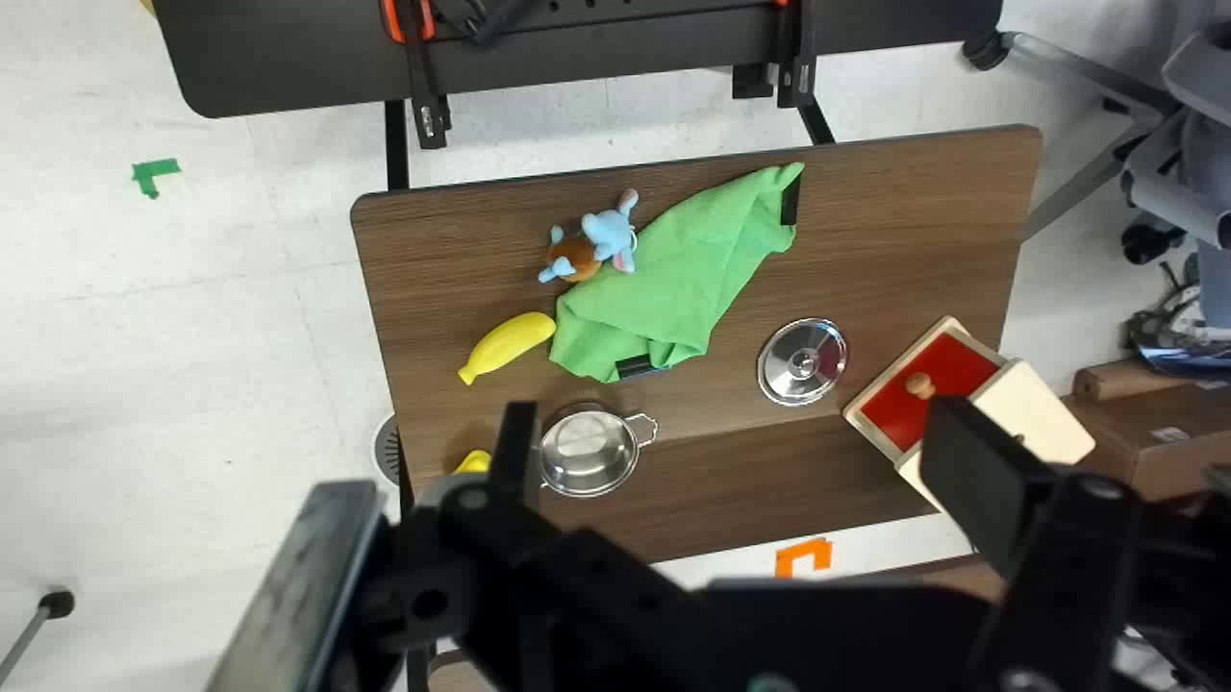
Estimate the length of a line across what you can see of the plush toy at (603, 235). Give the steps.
Real size ≈ 7.5 cm
Endpoints: (550, 235), (635, 235)
Size in pixels = 635 - 550 = 85 px
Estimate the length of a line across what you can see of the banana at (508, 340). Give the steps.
Real size ≈ 9.9 cm
Endpoints: (457, 372), (548, 316)
Size in pixels = √((548 - 457)² + (372 - 316)²) = 107 px
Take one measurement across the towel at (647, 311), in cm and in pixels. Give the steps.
Real size ≈ 24.7 cm
Endpoints: (572, 372), (781, 204)
Size in pixels = √((781 - 572)² + (372 - 204)²) = 268 px
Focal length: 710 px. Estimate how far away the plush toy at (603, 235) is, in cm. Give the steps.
Depth = focal length · real size / size in pixels = 710 · 7.5 / 85 = 62.6 cm
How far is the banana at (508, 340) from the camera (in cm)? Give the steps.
Depth = focal length · real size / size in pixels = 710 · 9.9 / 107 = 65.7 cm
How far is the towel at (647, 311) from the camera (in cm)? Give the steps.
Depth = focal length · real size / size in pixels = 710 · 24.7 / 268 = 65.4 cm
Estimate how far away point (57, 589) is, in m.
1.512
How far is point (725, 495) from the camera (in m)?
0.790
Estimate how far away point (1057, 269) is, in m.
1.541
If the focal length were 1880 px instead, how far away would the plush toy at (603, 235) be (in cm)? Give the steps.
Depth = focal length · real size / size in pixels = 1880 · 7.5 / 85 = 165.9 cm
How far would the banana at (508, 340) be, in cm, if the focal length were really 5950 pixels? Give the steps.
Depth = focal length · real size / size in pixels = 5950 · 9.9 / 107 = 550.5 cm
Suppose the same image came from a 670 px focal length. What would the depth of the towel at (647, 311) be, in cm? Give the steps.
Depth = focal length · real size / size in pixels = 670 · 24.7 / 268 = 61.8 cm
